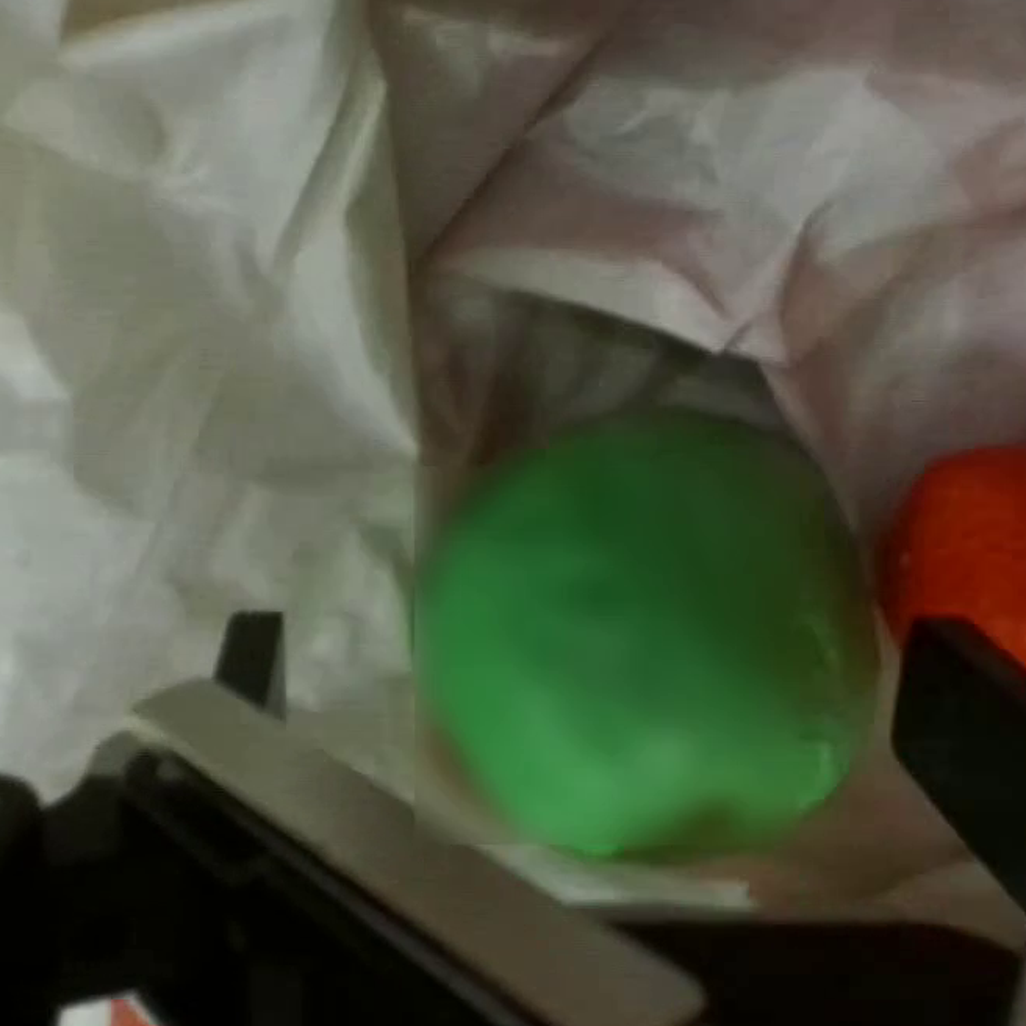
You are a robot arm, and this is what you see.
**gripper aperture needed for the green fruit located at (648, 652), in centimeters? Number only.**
6.9

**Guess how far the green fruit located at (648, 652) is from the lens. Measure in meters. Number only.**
0.164

